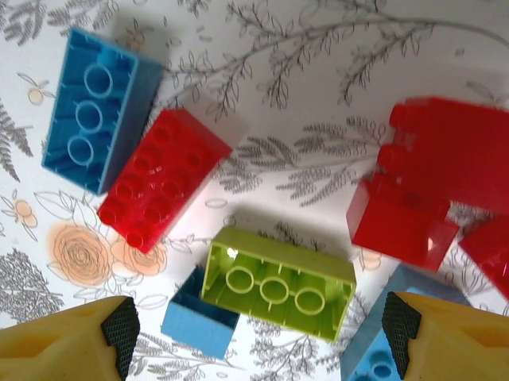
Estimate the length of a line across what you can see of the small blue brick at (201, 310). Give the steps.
Real size ≈ 3.1 cm
Opposite edges: (174, 297), (235, 326)
Size in the image = sqrt((235 - 174)^2 + (326 - 297)^2) = 68 px
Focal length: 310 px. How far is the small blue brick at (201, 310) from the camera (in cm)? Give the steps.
Depth = focal length * real size / size in the image = 310 * 3.1 / 68 = 14.1 cm
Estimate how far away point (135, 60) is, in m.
0.12
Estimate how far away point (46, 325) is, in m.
0.07
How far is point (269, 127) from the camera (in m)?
0.14
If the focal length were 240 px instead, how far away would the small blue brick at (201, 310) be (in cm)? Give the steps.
Depth = focal length * real size / size in the image = 240 * 3.1 / 68 = 10.9 cm
